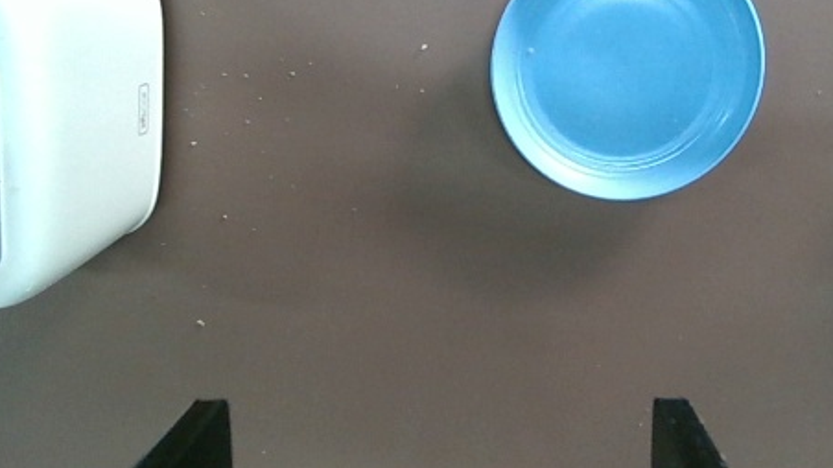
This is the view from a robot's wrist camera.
Operator: Camera's-eye view: which sideways move, left or right, would carry the gripper clear of the toaster?
Robot: right
Operator: Would taping a card over the right half of the image leave the toaster mostly uncovered?
Robot: yes
